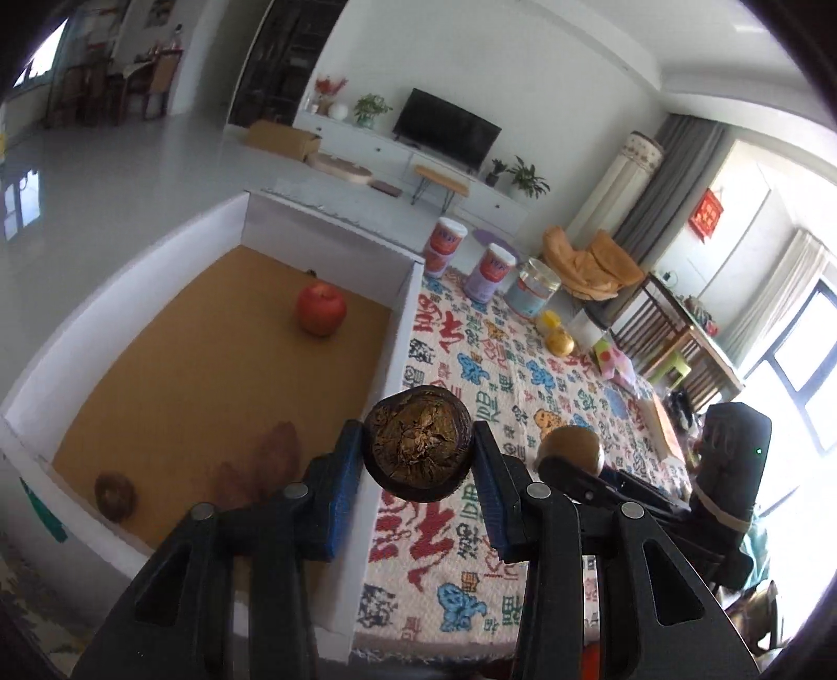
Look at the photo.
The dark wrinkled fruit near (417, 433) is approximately 3.6 centimeters in width.
